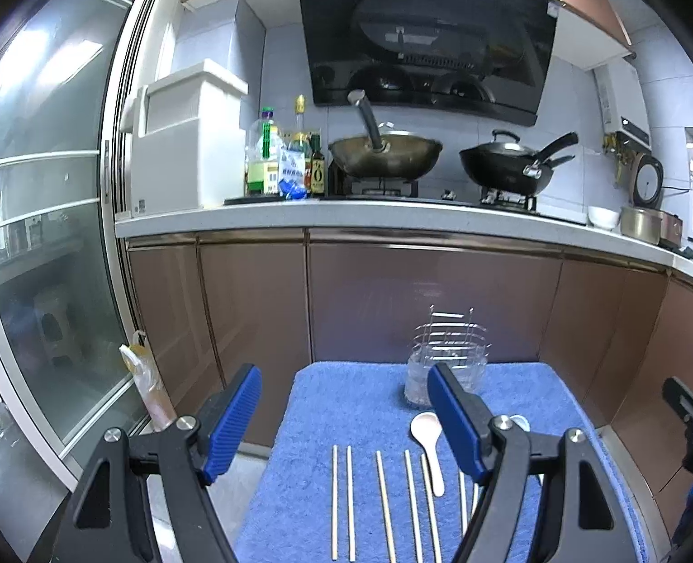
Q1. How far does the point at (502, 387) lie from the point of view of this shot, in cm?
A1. ~47.3cm

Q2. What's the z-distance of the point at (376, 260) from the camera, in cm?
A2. ~52.2cm

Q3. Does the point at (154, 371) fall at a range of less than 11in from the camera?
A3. No

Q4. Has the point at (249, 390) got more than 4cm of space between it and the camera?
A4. Yes

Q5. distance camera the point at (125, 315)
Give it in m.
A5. ~0.726m

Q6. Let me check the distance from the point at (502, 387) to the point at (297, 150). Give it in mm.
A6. ~807mm

